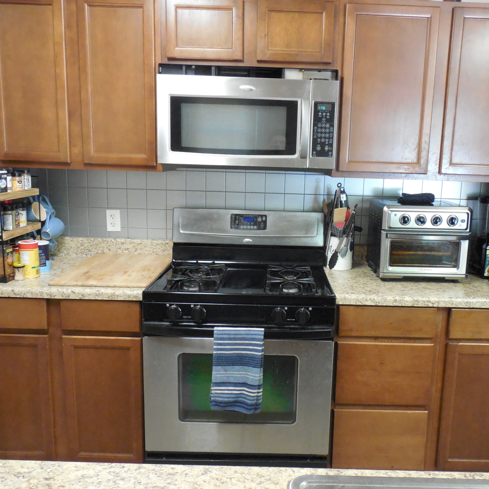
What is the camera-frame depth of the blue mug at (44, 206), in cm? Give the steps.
Edges: (26, 208), (54, 208)
True span across the line of sight ≈ 13.6 cm
Span in pixels = 54 - 26 = 28 px
Focal length ≈ 470 px
Distance = focal length * true span / span in pixels = 470 * 13.6 / 28 = 228.3 cm
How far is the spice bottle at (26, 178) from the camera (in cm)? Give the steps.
Edges: (25, 169), (27, 189)
True span across the line of sight ≈ 8.8 cm
Span in pixels = sqrt((27 - 25)^2 + (189 - 169)^2) = 20 px
Distance = focal length * true span / span in pixels = 470 * 8.8 / 20 = 206.8 cm
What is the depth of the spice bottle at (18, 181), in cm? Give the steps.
Edges: (16, 171), (17, 190)
True span across the line of sight ≈ 8.6 cm
Span in pixels = sqrt((17 - 16)^2 + (190 - 171)^2) = 19 px
Distance = focal length * true span / span in pixels = 470 * 8.6 / 19 = 212.7 cm
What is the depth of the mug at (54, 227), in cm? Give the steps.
Edges: (53, 211), (53, 238)
True span across the line of sight ≈ 13.6 cm
Span in pixels = 238 - 211 = 27 px
Distance = focal length * true span / span in pixels = 470 * 13.6 / 27 = 236.7 cm
